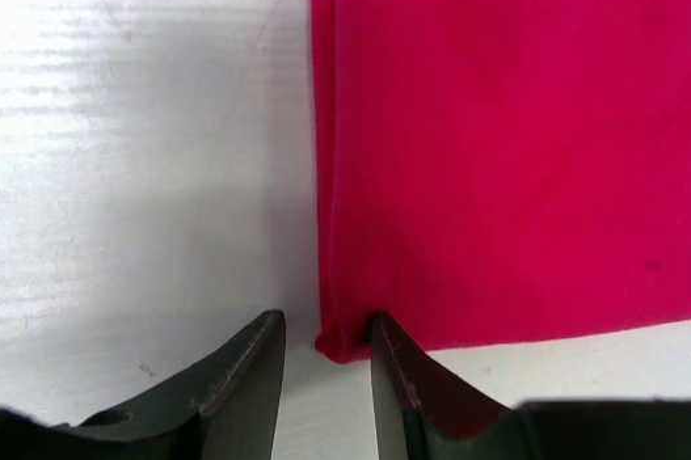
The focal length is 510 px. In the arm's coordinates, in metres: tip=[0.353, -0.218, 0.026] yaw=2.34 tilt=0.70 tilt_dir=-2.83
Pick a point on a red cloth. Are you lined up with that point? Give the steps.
Red cloth: at (544, 110)
Spot straight below the gripper: (323, 318)
Gap right in the image ≈ 0.067 m
Gap up in the image ≈ 0.060 m
Image right, in the arm's axes = (cos(yaw), sin(yaw)) = (cos(2.34), sin(2.34)) = (-0.696, 0.718)
Image up, in the arm's axes = (-sin(yaw), cos(yaw)) = (-0.718, -0.696)
Move = gap right · image right + gap up · image up = 0.067 · (-0.696, 0.718) + 0.060 · (-0.718, -0.696) = (-0.090, 0.006) m
New position = tip + move = (0.353, -0.218) + (-0.090, 0.006) = (0.263, -0.212) m
Length of the move = √((-0.090)² + 0.006²) = 0.090 m
Lined up (within 0.02 m)? 0.090 ≥ 0.02, so no
